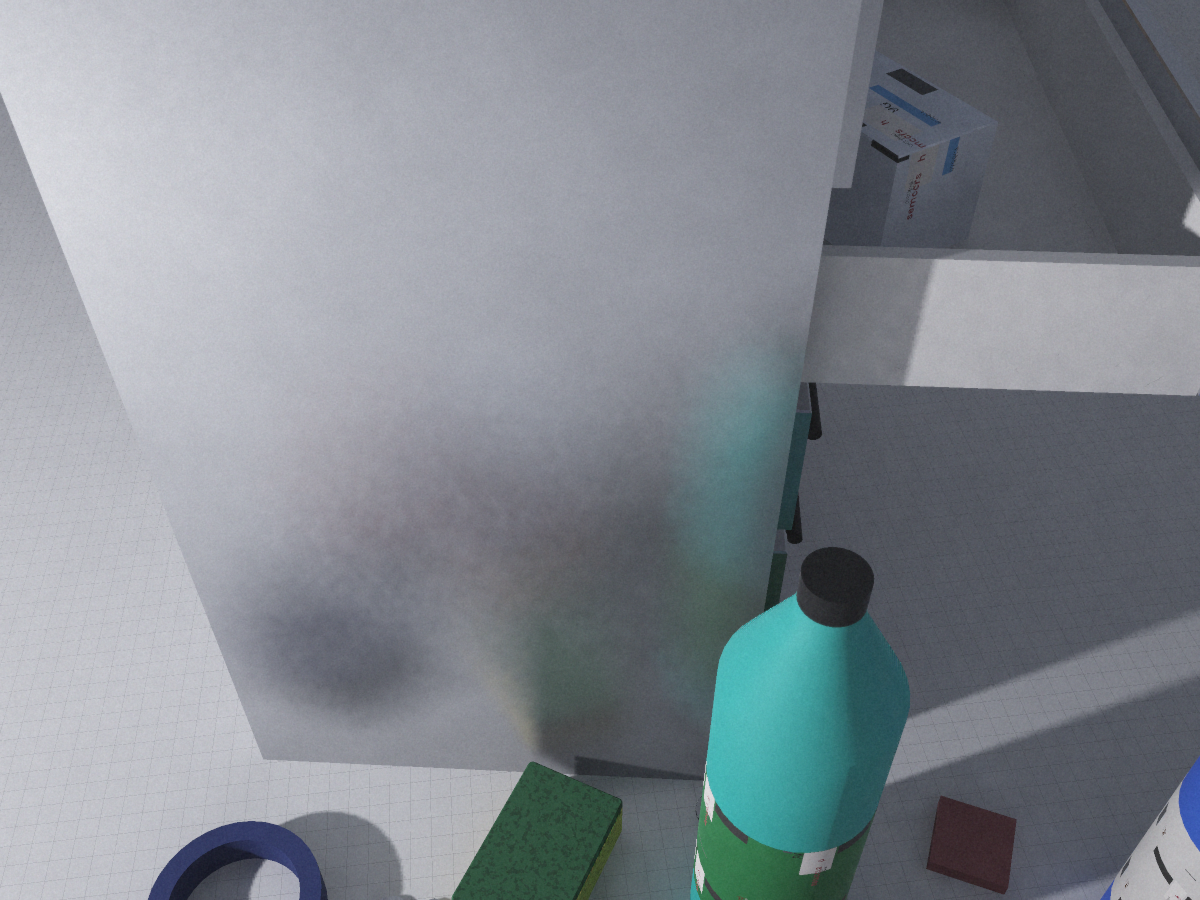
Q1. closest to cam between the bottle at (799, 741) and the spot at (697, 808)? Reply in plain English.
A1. The bottle at (799, 741).

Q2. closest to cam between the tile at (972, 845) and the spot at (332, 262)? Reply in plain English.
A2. The spot at (332, 262).

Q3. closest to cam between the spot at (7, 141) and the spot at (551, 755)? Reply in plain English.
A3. The spot at (551, 755).

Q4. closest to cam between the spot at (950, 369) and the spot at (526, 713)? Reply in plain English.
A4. The spot at (950, 369).

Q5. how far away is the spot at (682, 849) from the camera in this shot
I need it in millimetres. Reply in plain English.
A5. About 719 mm.

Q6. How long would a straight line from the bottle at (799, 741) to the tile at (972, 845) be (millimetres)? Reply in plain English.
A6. Roughly 282 mm in a straight line.

